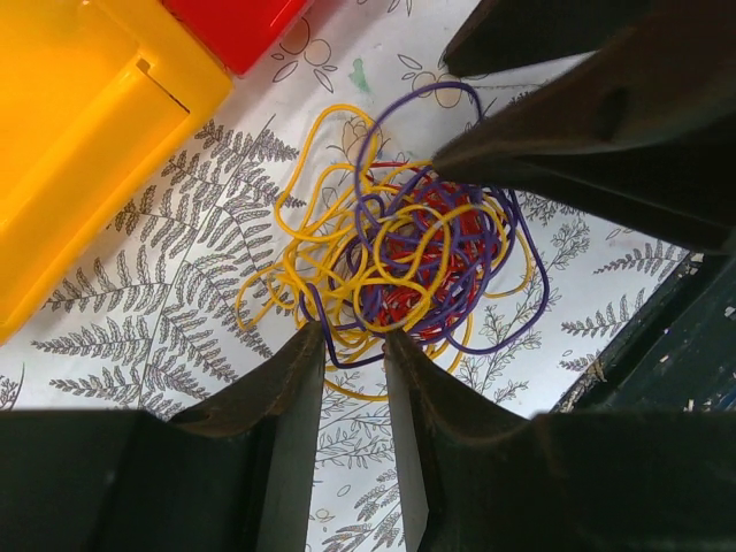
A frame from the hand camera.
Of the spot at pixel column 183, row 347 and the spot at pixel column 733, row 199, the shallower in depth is the spot at pixel column 733, row 199.
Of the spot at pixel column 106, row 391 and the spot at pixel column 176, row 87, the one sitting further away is the spot at pixel column 106, row 391.
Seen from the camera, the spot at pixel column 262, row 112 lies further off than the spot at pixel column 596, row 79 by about 90 millimeters.
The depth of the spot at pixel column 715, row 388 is 241 millimeters.
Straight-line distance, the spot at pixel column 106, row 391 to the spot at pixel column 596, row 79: 199 millimeters.
